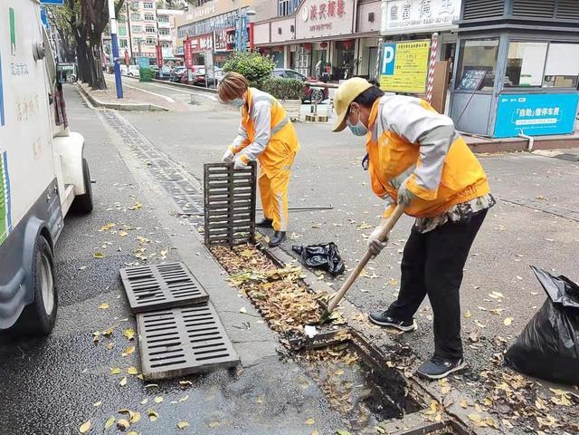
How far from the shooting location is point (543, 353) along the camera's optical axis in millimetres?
2799

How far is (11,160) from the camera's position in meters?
2.81

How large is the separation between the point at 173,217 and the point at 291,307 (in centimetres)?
268

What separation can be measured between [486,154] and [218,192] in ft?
23.9

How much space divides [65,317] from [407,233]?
3.49 m

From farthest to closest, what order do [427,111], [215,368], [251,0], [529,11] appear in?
[251,0], [529,11], [215,368], [427,111]

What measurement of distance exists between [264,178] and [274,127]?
0.54 m

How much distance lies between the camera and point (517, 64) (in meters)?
10.2

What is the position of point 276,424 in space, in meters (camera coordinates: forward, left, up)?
(2.56, 0.07, -1.05)

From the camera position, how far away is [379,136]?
2607 mm

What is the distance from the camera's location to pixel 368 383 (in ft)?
9.66

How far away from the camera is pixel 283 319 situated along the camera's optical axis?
11.7 ft

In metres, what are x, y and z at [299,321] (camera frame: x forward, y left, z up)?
(3.52, -0.07, -0.73)

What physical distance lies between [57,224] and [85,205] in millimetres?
1901

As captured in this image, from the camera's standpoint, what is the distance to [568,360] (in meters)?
2.73

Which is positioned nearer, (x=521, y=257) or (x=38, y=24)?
(x=38, y=24)

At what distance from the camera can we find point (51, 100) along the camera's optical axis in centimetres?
478

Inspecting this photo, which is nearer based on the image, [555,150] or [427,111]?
[427,111]

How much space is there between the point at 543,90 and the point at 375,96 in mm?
9611

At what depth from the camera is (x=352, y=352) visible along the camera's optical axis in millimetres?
3260

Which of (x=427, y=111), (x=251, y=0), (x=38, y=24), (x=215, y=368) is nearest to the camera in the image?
(x=427, y=111)

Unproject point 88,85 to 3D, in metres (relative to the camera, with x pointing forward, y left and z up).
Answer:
(32.00, 12.81, 8.37)

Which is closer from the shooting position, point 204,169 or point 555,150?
point 204,169
